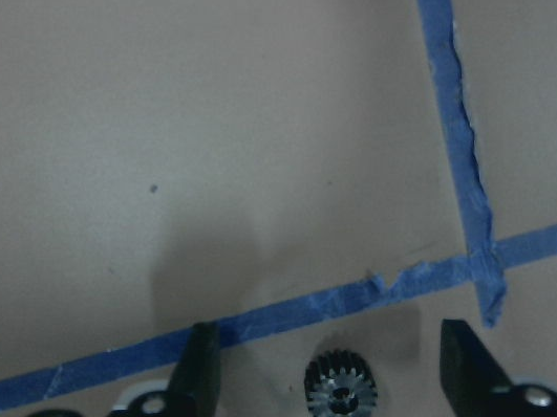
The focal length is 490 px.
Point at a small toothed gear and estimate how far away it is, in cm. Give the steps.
Location: (340, 385)
Opposite edges: (304, 383), (375, 383)
Apparent span = 375 - 304 = 71 px
Real span ≈ 2.2 cm
Distance = focal length · real span / apparent span = 490 · 2.2 / 71 = 15.2 cm
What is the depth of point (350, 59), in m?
0.142
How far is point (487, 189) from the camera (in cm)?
15.1
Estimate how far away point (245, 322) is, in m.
0.152
